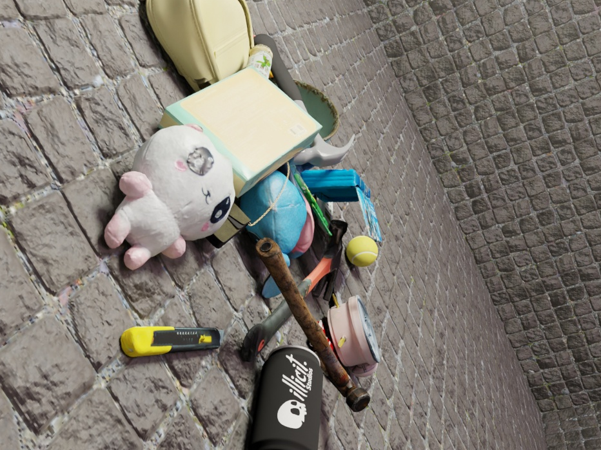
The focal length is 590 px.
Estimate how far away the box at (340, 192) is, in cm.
103.4
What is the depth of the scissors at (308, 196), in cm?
90.1
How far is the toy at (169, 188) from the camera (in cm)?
65.0
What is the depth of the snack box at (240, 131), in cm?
80.6
